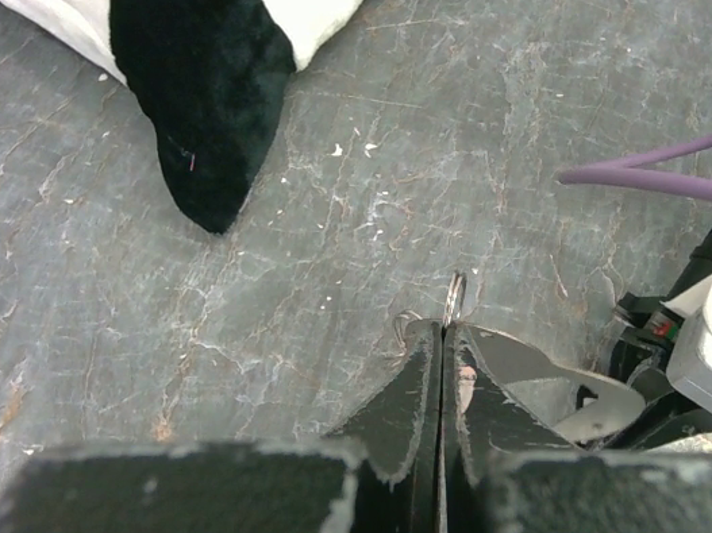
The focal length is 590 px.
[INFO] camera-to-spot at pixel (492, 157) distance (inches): 17
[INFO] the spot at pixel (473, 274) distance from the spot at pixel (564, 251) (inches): 3
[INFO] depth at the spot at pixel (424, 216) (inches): 17
